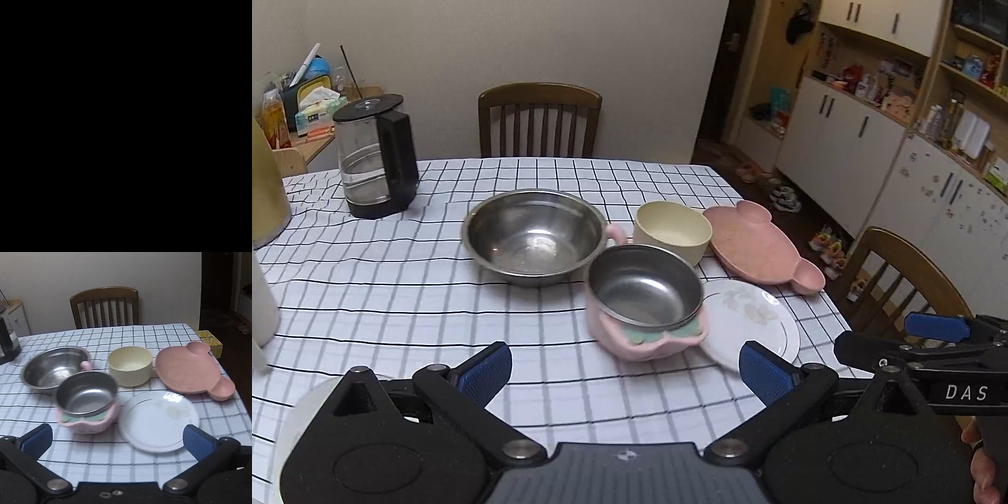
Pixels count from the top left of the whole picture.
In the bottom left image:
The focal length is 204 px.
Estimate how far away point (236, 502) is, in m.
0.04
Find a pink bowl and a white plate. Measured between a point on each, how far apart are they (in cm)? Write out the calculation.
Pink bowl: at (87, 400), depth ≈ 41.4 cm
White plate: at (158, 419), depth ≈ 39.1 cm
Offset in the image plane ≈ 14.7 cm
Depth offset = 41.4 − 39.1 = 2.3 cm
Distance = √(offset in the image plane² + depth offset²) = √(14.7² + 2.3²) = 14.9 cm
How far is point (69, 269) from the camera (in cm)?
117.6
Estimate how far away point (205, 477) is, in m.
0.06
